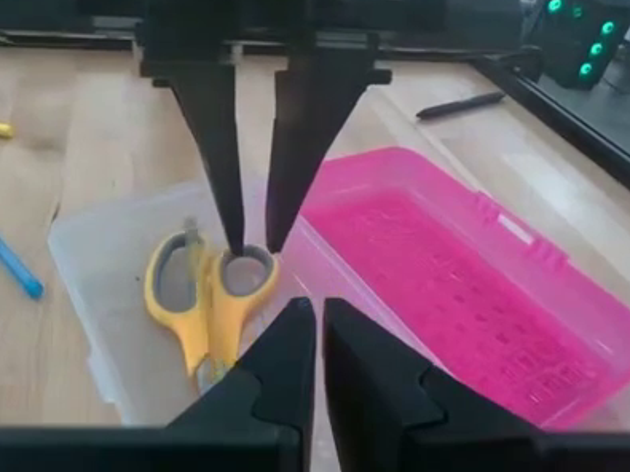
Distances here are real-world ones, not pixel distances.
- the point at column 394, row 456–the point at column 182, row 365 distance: 21cm
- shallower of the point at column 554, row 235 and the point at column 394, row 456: the point at column 394, row 456
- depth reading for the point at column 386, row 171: 40cm
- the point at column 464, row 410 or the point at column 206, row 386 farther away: the point at column 206, row 386
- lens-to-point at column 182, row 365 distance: 25cm
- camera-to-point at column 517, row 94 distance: 61cm
